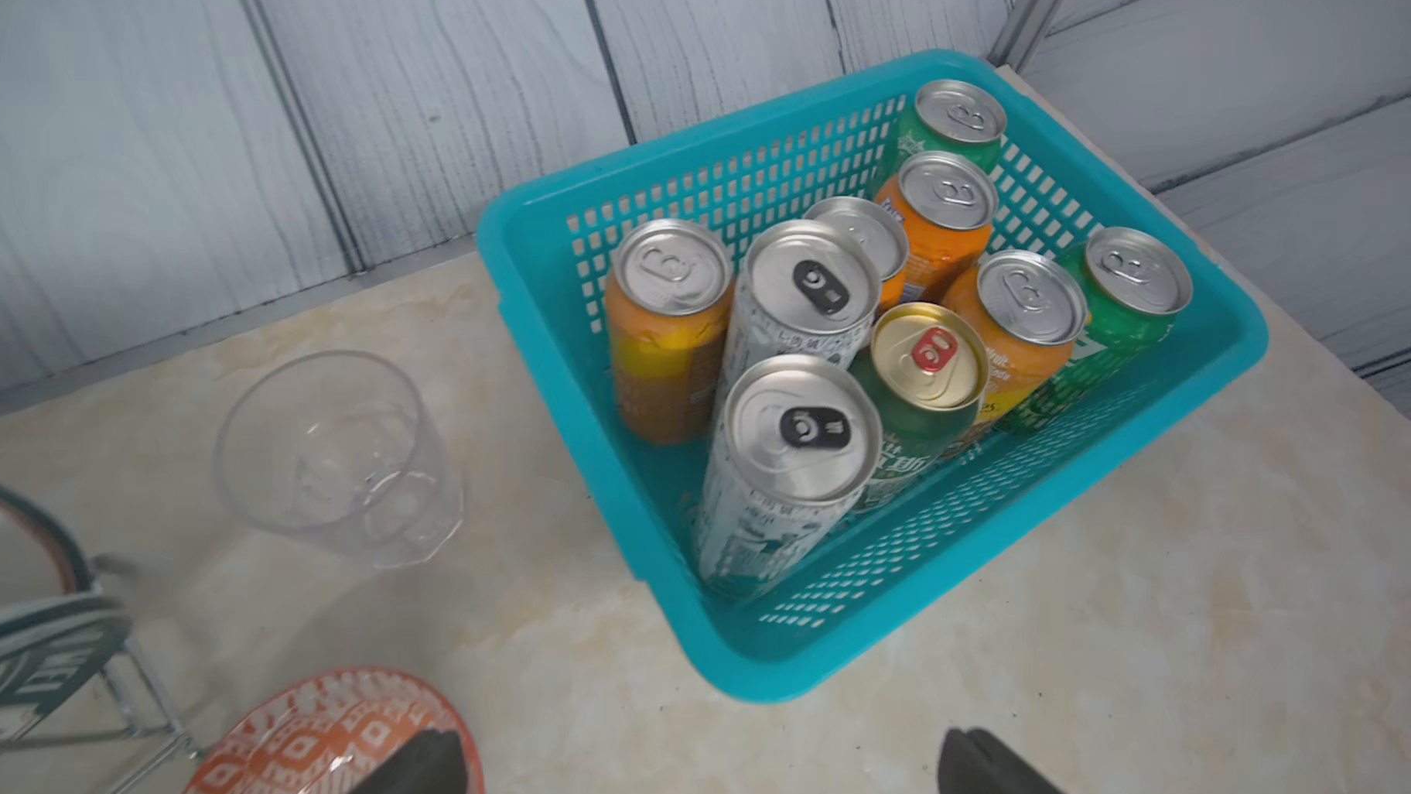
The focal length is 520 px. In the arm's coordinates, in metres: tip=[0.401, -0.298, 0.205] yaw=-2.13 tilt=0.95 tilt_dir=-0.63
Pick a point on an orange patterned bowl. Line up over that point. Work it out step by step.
Orange patterned bowl: pixel (315, 739)
Spot straight below the gripper: (652, 741)
Error right in the picture ≈ -0.147 m
Error up in the picture ≈ 0.001 m
Picture right, in the arm's axes = (cos(yaw), sin(yaw)) = (cos(-2.13), sin(-2.13)) = (-0.531, -0.848)
Picture up, in the arm's axes = (-sin(yaw), cos(yaw)) = (0.848, -0.531)
Move = error right · picture right + error up · picture up = -0.147 · (-0.531, -0.848) + 0.001 · (0.848, -0.531) = (0.079, 0.124) m
New position = tip + move = (0.401, -0.298) + (0.079, 0.124) = (0.480, -0.174) m
Length of the move = √(0.079² + 0.124²) = 0.147 m
Lined up before moving (within 0.02 m)? 0.147 ≥ 0.02, so no
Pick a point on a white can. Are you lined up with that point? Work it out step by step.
White can: pixel (794, 452)
Spot straight below the gripper: (652, 741)
Error right in the picture ≈ 0.040 m
Error up in the picture ≈ 0.081 m
Picture right, in the arm's axes = (cos(yaw), sin(yaw)) = (cos(-2.13), sin(-2.13)) = (-0.531, -0.848)
Picture up, in the arm's axes = (-sin(yaw), cos(yaw)) = (0.848, -0.531)
Move = error right · picture right + error up · picture up = 0.040 · (-0.531, -0.848) + 0.081 · (0.848, -0.531) = (0.047, -0.077) m
New position = tip + move = (0.401, -0.298) + (0.047, -0.077) = (0.448, -0.375) m
Length of the move = √(0.047² + (-0.077)²) = 0.090 m
Lined up (within 0.02 m)? 0.090 ≥ 0.02, so no
